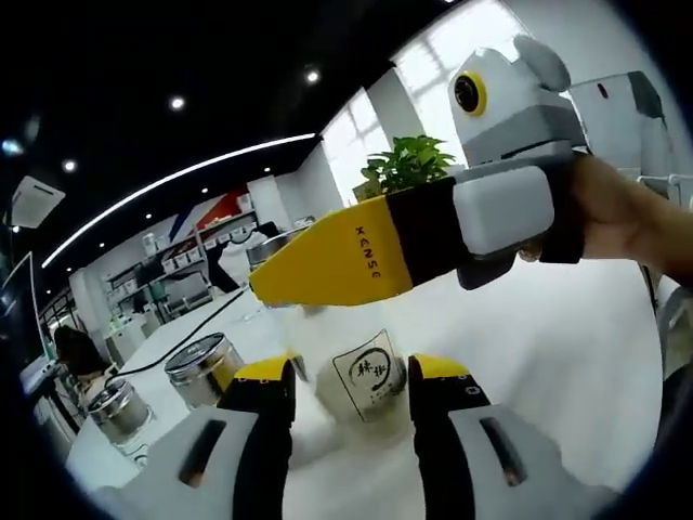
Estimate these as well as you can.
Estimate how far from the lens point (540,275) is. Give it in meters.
0.185
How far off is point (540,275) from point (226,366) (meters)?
0.283
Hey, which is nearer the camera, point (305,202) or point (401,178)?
point (401,178)
